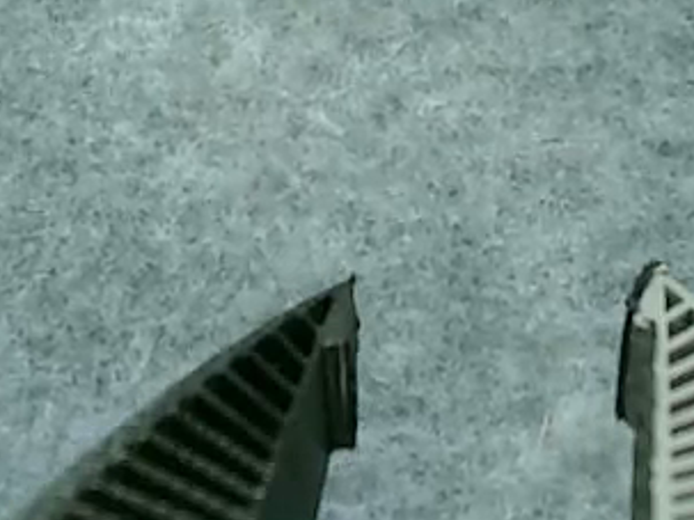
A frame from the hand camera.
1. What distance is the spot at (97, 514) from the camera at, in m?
0.094
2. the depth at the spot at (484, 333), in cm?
16.4
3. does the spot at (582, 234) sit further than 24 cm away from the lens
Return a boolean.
false
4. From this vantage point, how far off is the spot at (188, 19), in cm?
19.6
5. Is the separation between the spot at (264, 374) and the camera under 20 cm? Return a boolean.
true
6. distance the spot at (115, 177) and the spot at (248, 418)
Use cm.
9.4
